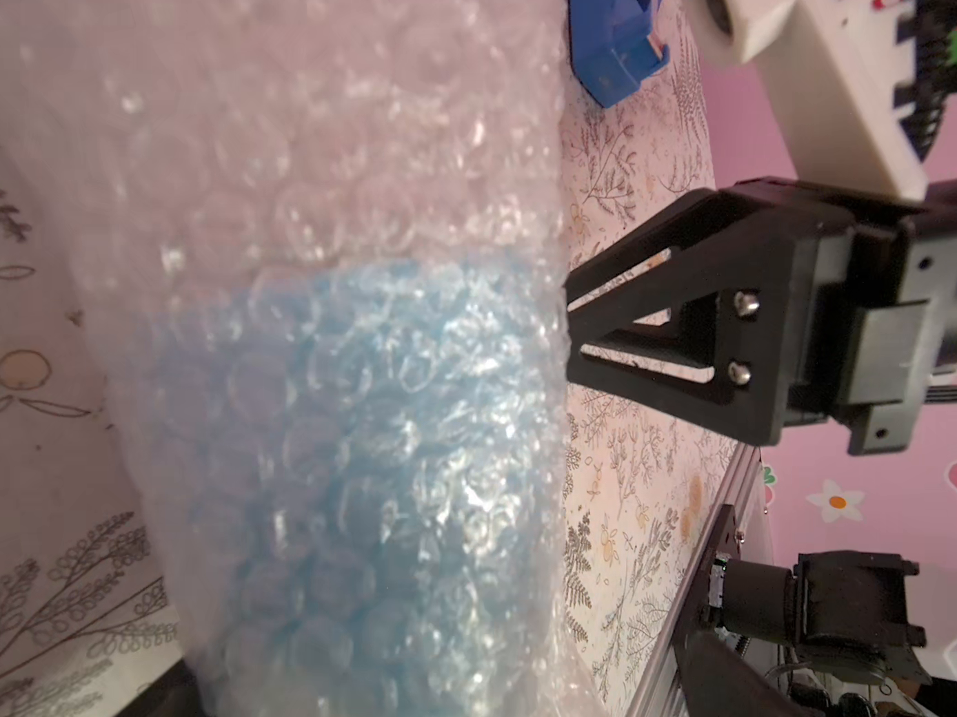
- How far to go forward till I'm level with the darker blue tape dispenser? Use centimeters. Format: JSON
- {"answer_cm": 26.4}
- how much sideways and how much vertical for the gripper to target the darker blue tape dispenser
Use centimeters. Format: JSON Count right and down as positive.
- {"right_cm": 8.6, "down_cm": -12.8}
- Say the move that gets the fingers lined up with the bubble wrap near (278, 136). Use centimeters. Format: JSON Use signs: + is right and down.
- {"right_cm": -2.3, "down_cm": -8.8}
